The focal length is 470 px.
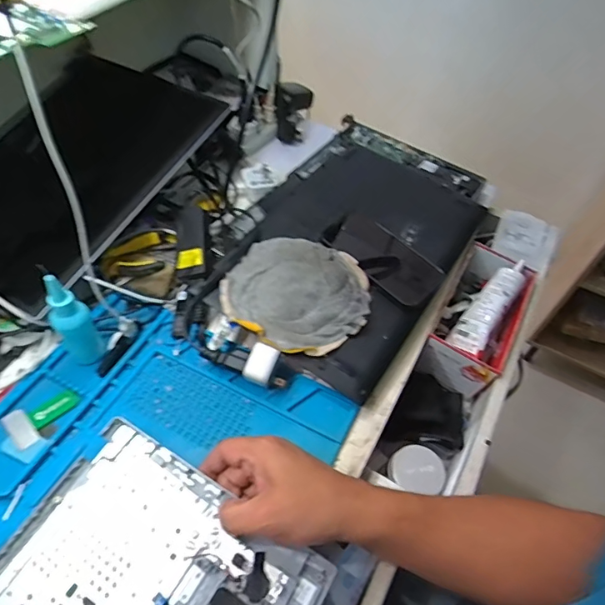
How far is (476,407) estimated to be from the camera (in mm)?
596

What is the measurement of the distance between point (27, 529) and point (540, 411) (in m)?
1.25

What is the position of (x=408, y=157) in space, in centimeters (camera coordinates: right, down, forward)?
(16.4, -22.5, 72.9)

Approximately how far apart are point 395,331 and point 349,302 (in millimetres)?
62

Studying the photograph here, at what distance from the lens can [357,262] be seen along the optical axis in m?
0.56

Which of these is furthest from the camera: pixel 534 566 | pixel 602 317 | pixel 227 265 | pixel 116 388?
pixel 602 317

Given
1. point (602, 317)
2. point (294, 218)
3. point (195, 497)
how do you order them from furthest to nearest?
point (602, 317) → point (294, 218) → point (195, 497)

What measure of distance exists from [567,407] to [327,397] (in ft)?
3.54

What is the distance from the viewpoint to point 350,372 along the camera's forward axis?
49.4 cm

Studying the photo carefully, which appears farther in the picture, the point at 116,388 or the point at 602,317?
the point at 602,317

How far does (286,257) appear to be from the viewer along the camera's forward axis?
562 millimetres

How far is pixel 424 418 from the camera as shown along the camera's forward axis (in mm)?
538

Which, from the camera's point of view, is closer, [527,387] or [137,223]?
[137,223]

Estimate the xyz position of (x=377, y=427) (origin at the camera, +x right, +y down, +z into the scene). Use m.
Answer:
(0.077, 0.128, 0.483)

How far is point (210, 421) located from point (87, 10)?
0.47 metres

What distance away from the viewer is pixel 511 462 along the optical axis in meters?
1.23

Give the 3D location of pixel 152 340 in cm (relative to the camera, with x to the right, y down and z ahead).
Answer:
(-16.9, 4.3, 53.0)

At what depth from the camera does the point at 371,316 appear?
1.725 feet

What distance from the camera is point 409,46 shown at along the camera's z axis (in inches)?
41.33

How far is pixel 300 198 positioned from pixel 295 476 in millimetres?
385

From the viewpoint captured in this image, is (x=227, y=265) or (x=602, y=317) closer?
(x=227, y=265)

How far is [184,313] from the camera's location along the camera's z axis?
0.54 metres

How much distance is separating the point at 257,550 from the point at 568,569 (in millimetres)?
240
